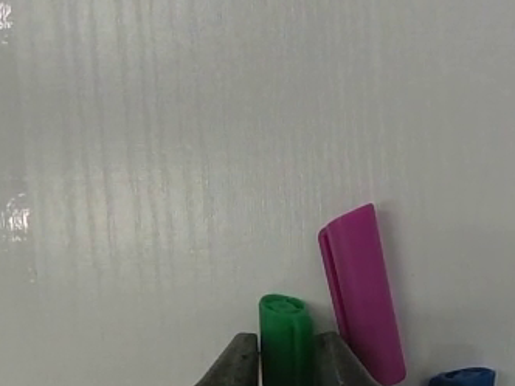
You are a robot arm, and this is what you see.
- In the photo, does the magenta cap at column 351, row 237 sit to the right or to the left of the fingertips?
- right
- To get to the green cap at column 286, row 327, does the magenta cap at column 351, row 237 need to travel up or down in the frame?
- down
